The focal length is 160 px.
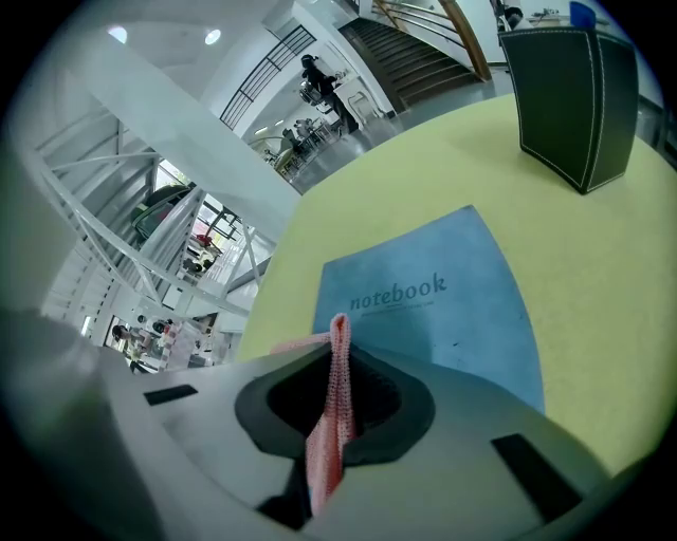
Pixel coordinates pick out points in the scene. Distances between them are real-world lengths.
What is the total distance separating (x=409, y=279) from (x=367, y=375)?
0.066 m

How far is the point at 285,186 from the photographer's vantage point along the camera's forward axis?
0.809 metres

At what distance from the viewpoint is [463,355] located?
0.206 feet

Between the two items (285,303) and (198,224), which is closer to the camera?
(285,303)

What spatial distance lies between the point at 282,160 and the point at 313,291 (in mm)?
1314

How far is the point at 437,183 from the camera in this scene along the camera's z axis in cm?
14.0

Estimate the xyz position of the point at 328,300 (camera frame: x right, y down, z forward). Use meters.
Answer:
(-0.010, 0.031, 0.141)

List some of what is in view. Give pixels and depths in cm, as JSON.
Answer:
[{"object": "blue notebook", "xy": [439, 308], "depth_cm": 8.3}, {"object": "pink cloth", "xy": [335, 407], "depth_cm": 7.8}]

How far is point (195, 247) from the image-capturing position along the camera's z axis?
3794 mm

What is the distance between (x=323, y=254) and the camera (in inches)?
7.93

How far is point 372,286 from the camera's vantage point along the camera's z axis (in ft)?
0.393

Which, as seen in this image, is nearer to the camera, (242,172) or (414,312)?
(414,312)

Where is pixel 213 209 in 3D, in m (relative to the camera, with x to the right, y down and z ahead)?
(-3.840, -1.698, 3.981)

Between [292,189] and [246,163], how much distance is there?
11.13 inches

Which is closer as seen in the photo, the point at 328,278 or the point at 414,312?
the point at 414,312

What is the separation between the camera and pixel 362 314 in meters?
0.114

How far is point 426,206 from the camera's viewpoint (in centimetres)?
13.6

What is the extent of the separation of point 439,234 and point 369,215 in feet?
0.307
